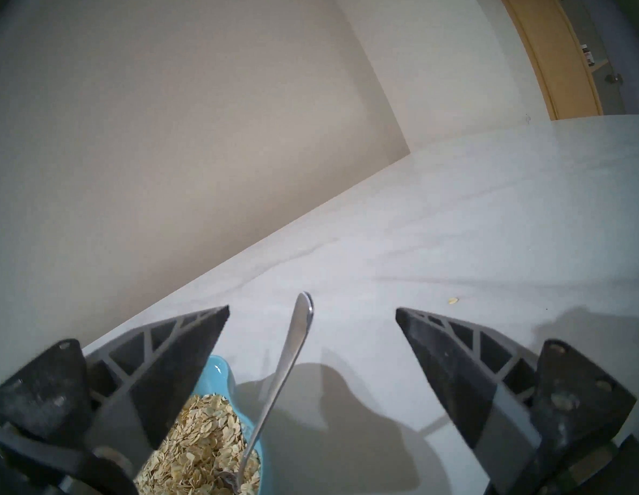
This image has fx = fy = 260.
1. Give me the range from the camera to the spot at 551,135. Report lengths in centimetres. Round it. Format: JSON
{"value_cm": 40}
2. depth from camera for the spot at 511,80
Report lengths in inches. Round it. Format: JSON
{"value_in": 23}
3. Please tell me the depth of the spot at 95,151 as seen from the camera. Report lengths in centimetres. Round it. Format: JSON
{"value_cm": 76}
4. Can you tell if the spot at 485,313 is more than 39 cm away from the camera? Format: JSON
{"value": false}
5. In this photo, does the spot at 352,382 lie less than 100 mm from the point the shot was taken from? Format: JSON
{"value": false}
